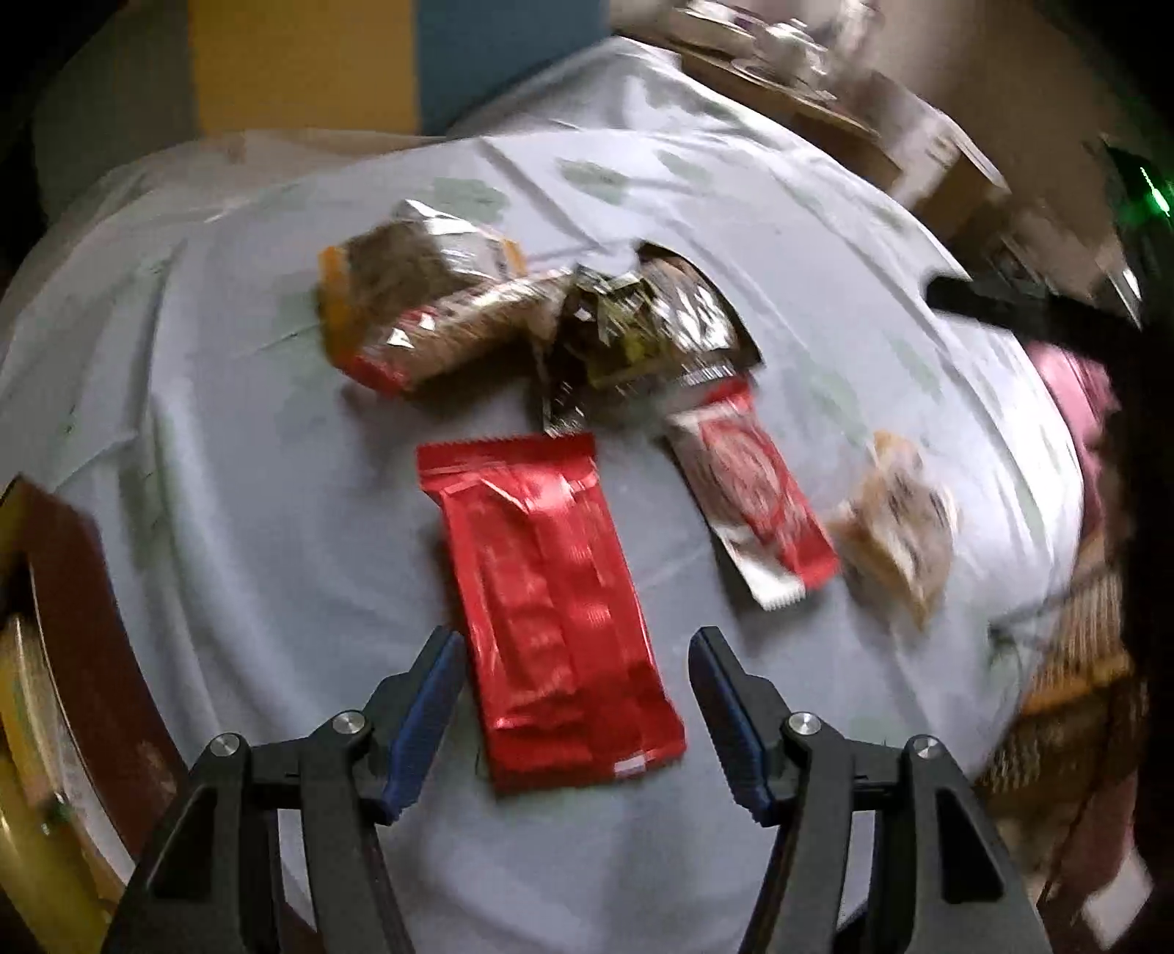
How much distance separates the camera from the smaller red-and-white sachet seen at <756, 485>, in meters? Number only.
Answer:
0.159
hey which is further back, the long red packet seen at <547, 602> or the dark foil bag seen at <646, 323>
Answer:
dark foil bag
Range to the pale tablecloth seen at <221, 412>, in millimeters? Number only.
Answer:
143
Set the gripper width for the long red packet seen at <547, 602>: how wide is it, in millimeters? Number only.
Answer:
51
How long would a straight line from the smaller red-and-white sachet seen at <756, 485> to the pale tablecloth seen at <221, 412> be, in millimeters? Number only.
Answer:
220
